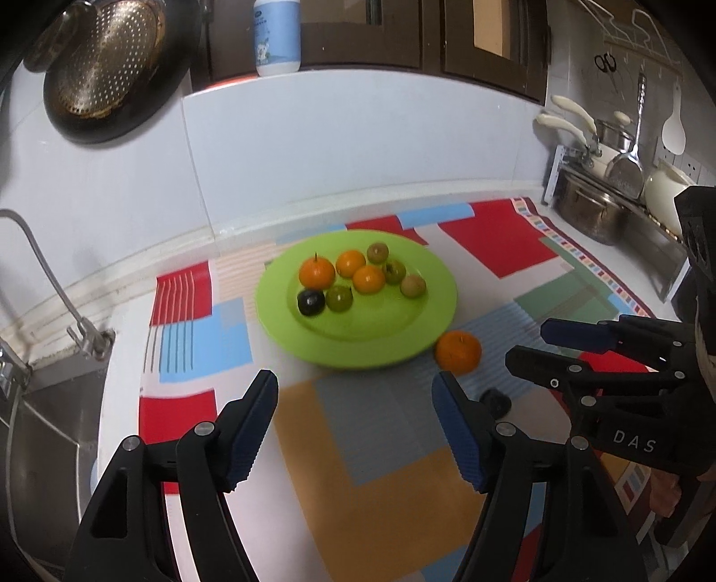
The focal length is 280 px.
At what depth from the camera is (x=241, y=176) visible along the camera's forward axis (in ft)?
1.005

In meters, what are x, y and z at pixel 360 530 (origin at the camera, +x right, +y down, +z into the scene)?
(0.004, 0.154, 0.140)

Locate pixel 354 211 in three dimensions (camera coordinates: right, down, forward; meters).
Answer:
(0.000, -0.136, 0.390)

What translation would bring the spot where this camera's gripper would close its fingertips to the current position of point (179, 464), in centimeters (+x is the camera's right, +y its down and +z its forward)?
(-4.8, 0.9, -7.6)

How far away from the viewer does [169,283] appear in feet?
1.037

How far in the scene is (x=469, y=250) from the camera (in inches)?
14.69

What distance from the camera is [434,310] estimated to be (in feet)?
0.880

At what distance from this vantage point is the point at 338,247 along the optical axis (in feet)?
1.167

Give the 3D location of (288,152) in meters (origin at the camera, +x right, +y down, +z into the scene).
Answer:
(-0.086, -0.196, 0.310)

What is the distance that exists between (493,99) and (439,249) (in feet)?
1.015

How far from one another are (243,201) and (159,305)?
177mm

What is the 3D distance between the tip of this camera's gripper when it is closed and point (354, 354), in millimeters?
102

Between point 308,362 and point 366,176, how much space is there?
0.924ft

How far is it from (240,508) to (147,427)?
0.112 meters

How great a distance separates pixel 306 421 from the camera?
0.204 metres

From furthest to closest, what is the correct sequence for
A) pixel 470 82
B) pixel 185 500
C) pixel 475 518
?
1. pixel 470 82
2. pixel 475 518
3. pixel 185 500

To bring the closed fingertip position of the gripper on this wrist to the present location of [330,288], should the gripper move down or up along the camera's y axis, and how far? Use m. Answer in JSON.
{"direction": "up", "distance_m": 0.050}

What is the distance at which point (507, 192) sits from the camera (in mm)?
473

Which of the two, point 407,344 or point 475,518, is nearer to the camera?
point 475,518

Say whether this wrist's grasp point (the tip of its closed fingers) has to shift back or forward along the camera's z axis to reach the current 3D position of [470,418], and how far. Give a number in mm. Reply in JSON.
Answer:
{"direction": "back", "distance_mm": 52}

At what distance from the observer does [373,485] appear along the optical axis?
0.165m

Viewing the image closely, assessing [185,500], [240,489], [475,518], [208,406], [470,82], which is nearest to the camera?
[185,500]

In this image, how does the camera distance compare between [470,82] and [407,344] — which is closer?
[407,344]

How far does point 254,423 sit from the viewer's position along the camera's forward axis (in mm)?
86

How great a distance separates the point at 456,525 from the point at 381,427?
10.0 cm

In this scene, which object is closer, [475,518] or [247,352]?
[475,518]

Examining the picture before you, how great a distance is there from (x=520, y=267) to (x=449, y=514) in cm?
33.2
